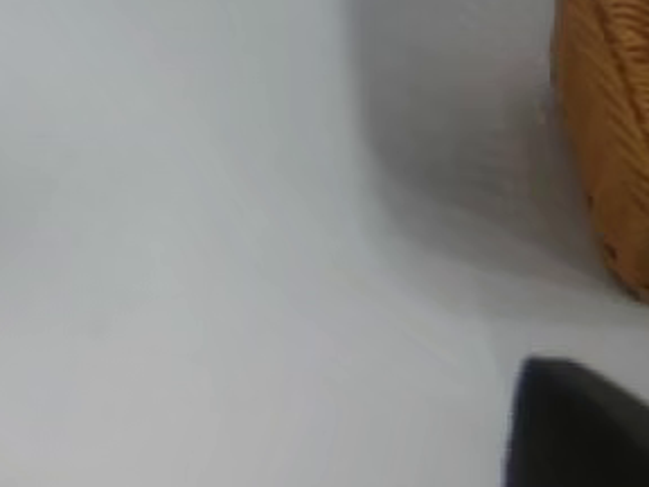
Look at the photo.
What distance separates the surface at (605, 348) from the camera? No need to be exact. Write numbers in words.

forty-six centimetres

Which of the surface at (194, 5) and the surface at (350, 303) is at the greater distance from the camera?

the surface at (194, 5)

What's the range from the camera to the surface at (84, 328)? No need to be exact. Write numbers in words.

forty-one centimetres

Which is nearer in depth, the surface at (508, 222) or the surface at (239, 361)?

the surface at (239, 361)

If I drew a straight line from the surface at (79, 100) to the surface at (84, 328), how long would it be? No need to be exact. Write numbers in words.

eleven centimetres

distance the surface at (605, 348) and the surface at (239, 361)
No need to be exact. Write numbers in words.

fourteen centimetres

